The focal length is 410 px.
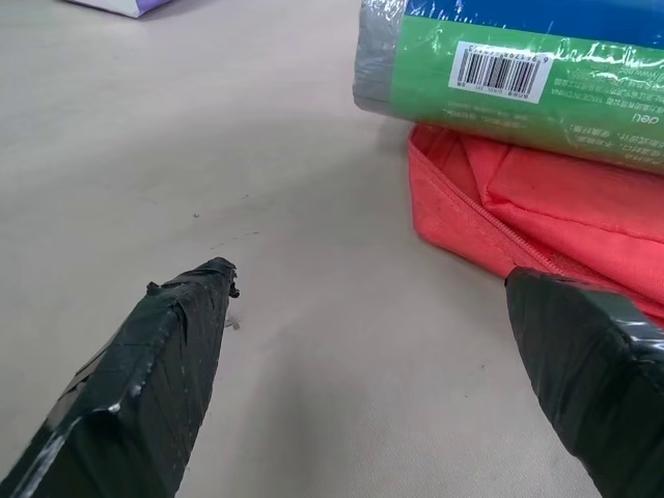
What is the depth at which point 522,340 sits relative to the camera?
0.297 feet

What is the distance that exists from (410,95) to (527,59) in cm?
3.9

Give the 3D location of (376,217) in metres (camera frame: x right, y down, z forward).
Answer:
(0.019, -0.012, 0.153)

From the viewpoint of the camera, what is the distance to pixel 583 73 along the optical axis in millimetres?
125

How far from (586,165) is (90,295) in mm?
178

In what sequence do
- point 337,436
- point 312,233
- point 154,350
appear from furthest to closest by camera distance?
point 312,233
point 337,436
point 154,350

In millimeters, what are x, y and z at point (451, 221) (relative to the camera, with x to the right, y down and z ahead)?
(44, -9, 142)

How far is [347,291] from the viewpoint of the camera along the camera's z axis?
13.2cm

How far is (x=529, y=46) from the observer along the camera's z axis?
12.8 centimetres

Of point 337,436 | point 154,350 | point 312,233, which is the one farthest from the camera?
point 312,233

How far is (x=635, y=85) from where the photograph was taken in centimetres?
12.2

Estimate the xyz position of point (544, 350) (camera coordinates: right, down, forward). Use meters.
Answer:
(0.044, 0.021, 0.082)

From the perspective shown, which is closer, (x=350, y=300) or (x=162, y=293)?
(x=162, y=293)

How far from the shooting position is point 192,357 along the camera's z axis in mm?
73

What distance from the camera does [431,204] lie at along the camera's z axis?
14.7 centimetres

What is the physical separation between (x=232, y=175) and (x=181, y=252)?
1.70 inches

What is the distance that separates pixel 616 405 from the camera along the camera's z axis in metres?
0.062

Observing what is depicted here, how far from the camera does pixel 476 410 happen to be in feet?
0.359

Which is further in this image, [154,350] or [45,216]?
[45,216]

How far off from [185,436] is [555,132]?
14.3cm

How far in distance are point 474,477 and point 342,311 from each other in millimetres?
56

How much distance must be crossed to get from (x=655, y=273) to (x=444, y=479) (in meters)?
0.085
